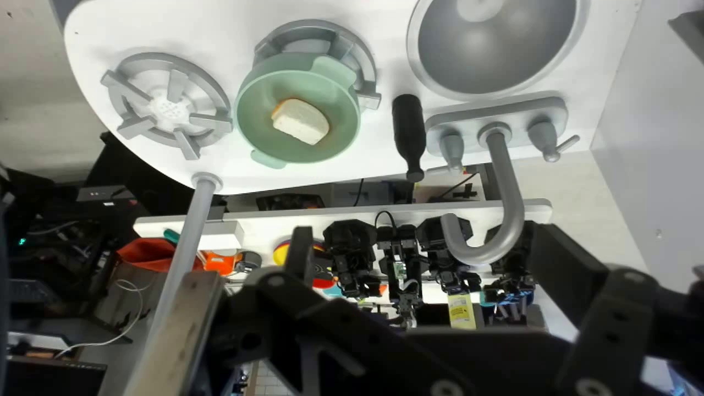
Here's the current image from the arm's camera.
**Question:** What depth does the camera see the surface at x=517, y=215 at, in cm? Roughly is fine.
**Answer:** 40 centimeters

**Question:** At what distance from the camera does the surface at x=329, y=270 appear, in cm? Roughly is fine.
**Answer:** 108 centimeters

**Question:** I want to know how far the surface at x=407, y=20 is from the camera. Answer in cm. Roughly is fine.
**Answer:** 38 centimeters

